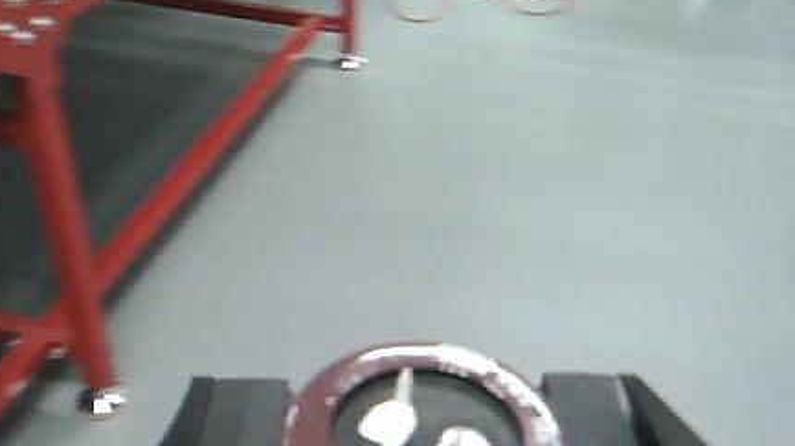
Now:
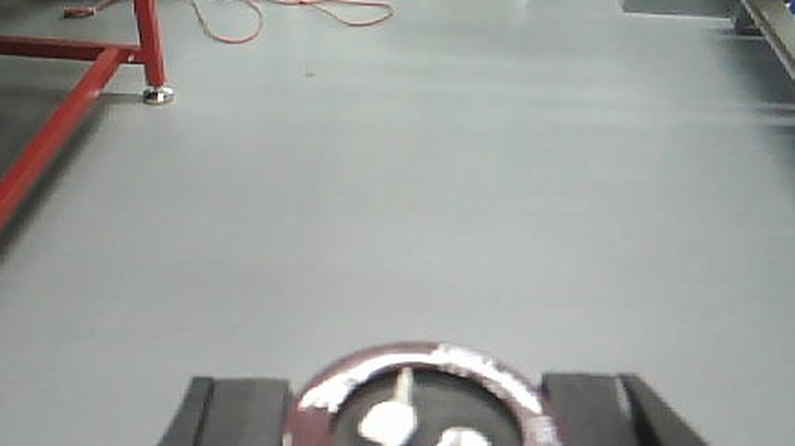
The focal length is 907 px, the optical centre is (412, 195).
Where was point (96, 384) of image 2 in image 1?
[288, 294]
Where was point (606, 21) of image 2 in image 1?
[784, 27]
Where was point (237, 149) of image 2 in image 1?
[417, 114]
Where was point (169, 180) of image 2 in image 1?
[356, 135]
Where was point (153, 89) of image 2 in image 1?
[346, 56]
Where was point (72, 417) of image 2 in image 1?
[267, 317]
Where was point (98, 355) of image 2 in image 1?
[290, 271]
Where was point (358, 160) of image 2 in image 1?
[527, 134]
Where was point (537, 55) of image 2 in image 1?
[708, 55]
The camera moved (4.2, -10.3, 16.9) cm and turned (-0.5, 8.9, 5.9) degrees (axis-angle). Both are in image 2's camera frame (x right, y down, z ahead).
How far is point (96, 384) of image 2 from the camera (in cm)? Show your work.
Same point in image 1: (288, 294)
Lens distortion: small
Without the rotation = (288, 294) rotated by (0.5, -8.9, -5.9) degrees = (152, 309)
Parallax in y = 309 - 384 = -75 px
Pixels from centre = 309 - 195 = 114 px
Depth = (focal length · move down - pixels from centre · move ahead) / parallax = (907 · (-10.3) - 114 · 16.9) / (-75) = (-9342.1 - 1926.6) / (-75) = -11268.7 / (-75) = 150.2 cm
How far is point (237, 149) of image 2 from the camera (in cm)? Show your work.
Same point in image 1: (417, 114)
Lens distortion: small
Without the rotation = (417, 114) rotated by (0.5, -8.9, -5.9) degrees = (266, 112)
Parallax in y = 112 - 149 = -37 px
Pixels from centre = 112 - 195 = -83 px
Depth = (focal length · move down - pixels from centre · move ahead) / parallax = (907 · (-10.3) - (-83) · 16.9) / (-37) = (-9342.1 - (-1402.7)) / (-37) = -7939.4 / (-37) = 214.6 cm
